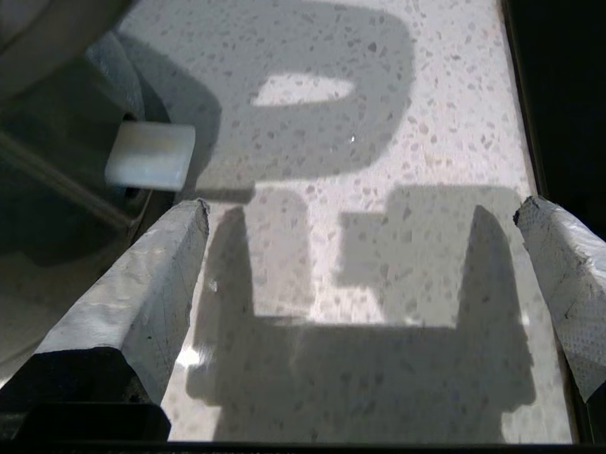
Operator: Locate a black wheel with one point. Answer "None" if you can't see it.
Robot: None
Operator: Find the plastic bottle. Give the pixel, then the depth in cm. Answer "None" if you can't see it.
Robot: None
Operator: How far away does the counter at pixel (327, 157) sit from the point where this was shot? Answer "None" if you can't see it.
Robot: approx. 15.3 cm
